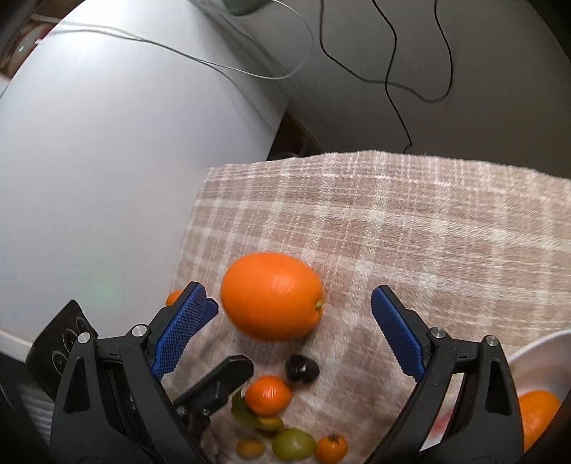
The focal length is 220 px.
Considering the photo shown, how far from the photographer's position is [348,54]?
283 mm

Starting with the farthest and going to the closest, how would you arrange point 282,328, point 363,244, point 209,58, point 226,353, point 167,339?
1. point 209,58
2. point 226,353
3. point 363,244
4. point 282,328
5. point 167,339

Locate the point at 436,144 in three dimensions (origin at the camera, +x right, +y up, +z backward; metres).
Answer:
(0.341, 0.185, -0.392)

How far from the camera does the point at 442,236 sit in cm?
12.2

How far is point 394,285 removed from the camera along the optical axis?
0.133 metres

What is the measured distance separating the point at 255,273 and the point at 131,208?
23.6 cm

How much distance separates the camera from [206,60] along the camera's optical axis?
0.291 meters

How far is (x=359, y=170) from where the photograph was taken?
6.84 inches

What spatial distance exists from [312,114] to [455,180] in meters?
0.447

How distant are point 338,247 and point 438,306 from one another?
0.287 ft

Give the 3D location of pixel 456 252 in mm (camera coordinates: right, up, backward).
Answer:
(113, -18, -114)

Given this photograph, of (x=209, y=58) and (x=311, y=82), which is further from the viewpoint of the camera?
(x=311, y=82)

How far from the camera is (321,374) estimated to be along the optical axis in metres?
0.137

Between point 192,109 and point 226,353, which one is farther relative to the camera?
point 192,109

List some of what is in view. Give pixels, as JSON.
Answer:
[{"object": "small orange fruit", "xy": [331, 448]}, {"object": "white plate", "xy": [535, 353]}, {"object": "green fruit", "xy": [293, 443]}]

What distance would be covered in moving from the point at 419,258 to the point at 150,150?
1.120ft

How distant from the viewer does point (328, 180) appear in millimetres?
188

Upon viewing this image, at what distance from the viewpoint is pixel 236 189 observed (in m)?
0.257
